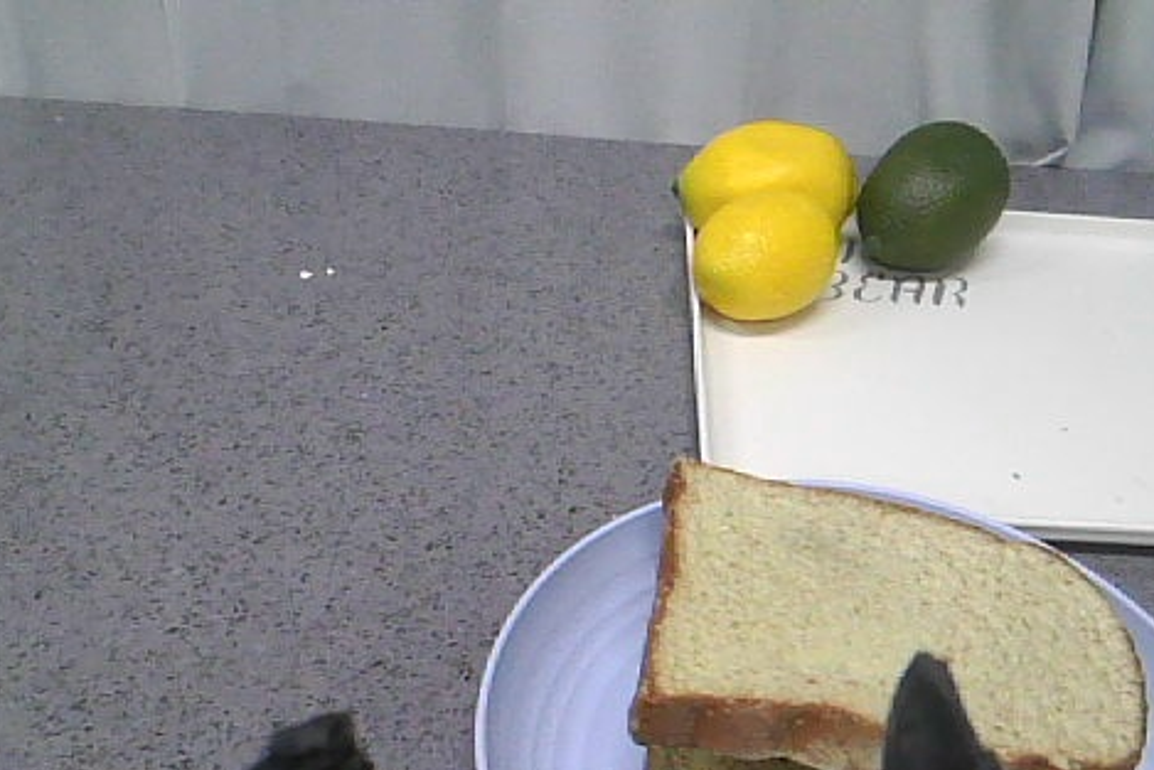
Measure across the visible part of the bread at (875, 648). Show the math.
Physical size ≈ 14.2 cm
Opposite edges: (654, 603), (1146, 704)
Size in the image = √((1146 − 654)² + (704 − 603)²) = 502 px
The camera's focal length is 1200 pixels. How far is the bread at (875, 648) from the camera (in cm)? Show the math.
Distance = focal length × physical size / size in the image = 1200 × 14.2 / 502 = 33.9 cm
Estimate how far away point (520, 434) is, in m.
0.49
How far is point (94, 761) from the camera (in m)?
0.35
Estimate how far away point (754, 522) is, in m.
0.37
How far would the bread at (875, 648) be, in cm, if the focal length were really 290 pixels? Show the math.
Distance = focal length × physical size / size in the image = 290 × 14.2 / 502 = 8.2 cm
